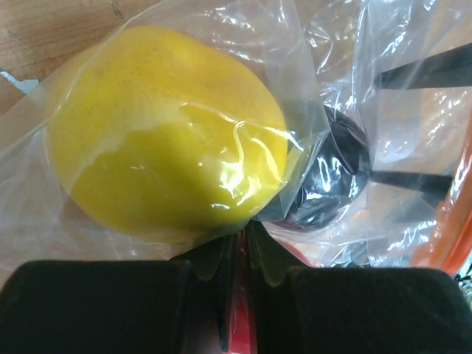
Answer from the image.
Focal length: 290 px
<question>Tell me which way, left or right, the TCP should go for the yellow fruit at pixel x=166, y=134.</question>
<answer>left</answer>
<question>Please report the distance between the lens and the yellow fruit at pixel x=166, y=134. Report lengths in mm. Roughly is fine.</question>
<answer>~81 mm</answer>
